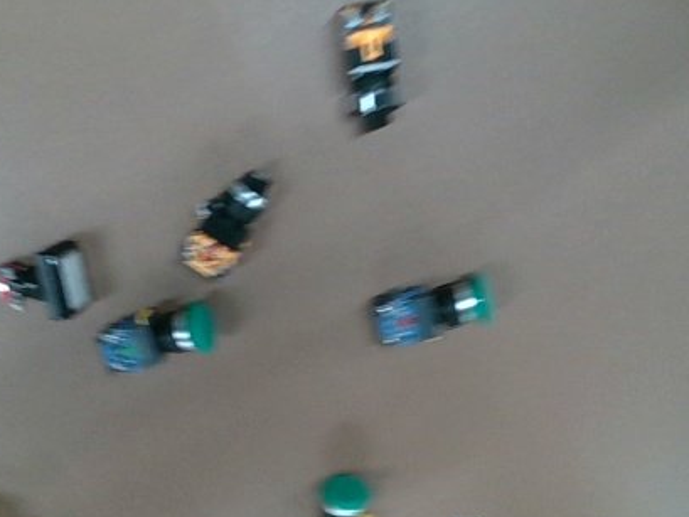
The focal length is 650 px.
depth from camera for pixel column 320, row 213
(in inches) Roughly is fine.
It's about 18 in away.
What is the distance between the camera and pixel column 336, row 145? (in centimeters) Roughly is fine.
I'd estimate 45 cm.
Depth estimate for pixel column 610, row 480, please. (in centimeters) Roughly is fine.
54 cm, roughly.
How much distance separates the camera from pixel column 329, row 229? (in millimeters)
It's about 466 mm away.
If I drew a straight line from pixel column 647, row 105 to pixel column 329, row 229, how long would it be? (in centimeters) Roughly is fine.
It's about 23 cm.
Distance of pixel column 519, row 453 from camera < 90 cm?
Yes
